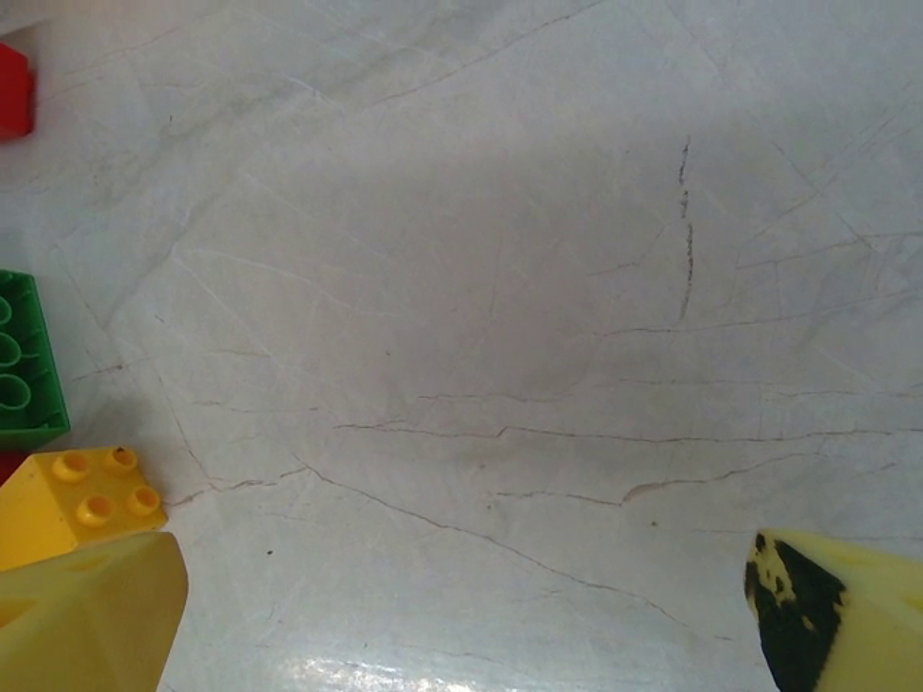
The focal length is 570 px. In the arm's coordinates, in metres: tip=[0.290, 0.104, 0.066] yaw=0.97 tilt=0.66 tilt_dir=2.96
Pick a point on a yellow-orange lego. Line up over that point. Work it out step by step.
Yellow-orange lego: pixel (65, 500)
Spot straight below the gripper: (529, 510)
Error right in the image ~ -0.127 m
Error up in the image ~ 0.003 m
Image right, in the arm's axes = (cos(yaw), sin(yaw)) = (cos(0.97), sin(0.97)) = (0.565, 0.825)
Image up, in the arm's axes = (-sin(yaw), cos(yaw)) = (-0.825, 0.565)
Move = error right * image right + error up * image up = -0.127 * (0.565, 0.825) + 0.003 * (-0.825, 0.565) = (-0.074, -0.103) m
New position = tip + move = (0.290, 0.104) + (-0.074, -0.103) = (0.216, 0.001) m
Length of the move = sqrt((-0.074)**2 + (-0.103)**2) = 0.127 m
Lined up already (within 0.02 m)? 0.127 >= 0.02, so no
